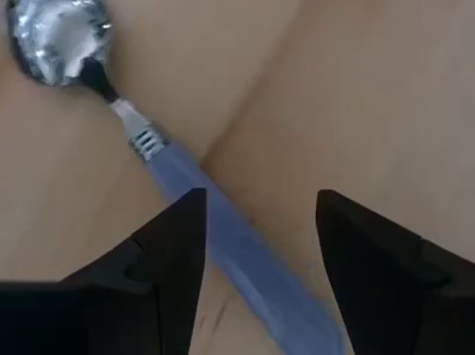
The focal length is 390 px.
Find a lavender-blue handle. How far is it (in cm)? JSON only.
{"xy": [303, 330], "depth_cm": 12.5}
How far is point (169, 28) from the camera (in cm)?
13.5
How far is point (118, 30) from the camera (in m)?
0.135
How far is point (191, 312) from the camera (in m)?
0.084
